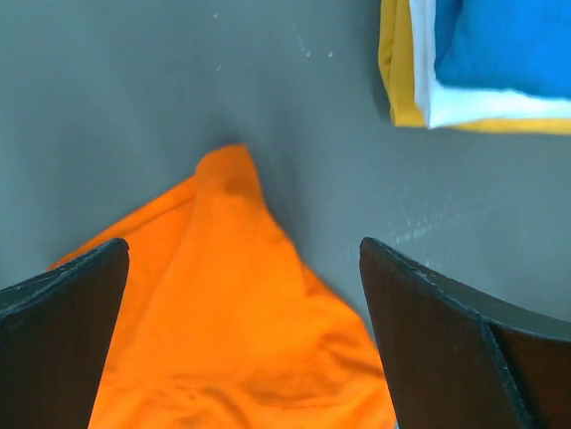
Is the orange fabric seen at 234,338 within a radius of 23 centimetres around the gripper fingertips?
Yep

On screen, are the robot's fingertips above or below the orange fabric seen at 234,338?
Above

